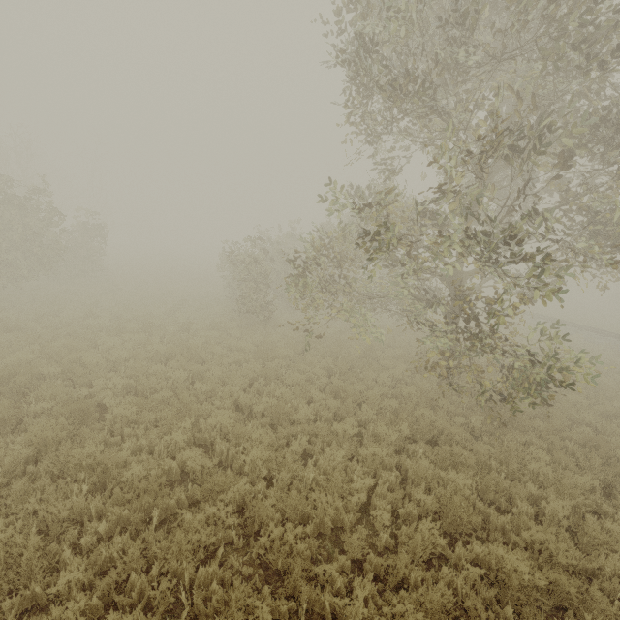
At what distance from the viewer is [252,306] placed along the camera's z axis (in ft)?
52.2

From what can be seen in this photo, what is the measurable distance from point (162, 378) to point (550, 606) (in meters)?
9.43

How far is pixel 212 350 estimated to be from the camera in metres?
11.7

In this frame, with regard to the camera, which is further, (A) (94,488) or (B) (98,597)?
(A) (94,488)

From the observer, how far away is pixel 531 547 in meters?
5.43

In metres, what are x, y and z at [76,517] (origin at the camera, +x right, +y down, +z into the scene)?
(-3.71, 3.30, 4.92)

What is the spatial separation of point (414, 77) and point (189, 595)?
893 centimetres

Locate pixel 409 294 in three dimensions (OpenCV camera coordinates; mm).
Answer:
(3363, -541, 10500)

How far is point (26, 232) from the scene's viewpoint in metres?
14.6

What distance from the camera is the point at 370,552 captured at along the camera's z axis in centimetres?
509

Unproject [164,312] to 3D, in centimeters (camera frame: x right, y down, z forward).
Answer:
(-759, 13, 1614)

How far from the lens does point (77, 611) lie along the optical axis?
367 cm

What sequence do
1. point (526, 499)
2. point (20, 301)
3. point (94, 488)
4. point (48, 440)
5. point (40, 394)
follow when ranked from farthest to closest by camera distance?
1. point (20, 301)
2. point (40, 394)
3. point (526, 499)
4. point (48, 440)
5. point (94, 488)

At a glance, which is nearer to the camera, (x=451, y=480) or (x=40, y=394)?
(x=451, y=480)

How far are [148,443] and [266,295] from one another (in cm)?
1005

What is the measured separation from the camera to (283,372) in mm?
10781

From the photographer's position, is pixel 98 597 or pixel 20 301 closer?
pixel 98 597

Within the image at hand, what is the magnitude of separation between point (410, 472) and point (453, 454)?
5.20 ft

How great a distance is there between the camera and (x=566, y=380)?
5.91 meters

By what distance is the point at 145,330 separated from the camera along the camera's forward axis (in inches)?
525

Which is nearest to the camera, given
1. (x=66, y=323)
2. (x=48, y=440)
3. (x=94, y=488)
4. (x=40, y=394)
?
(x=94, y=488)
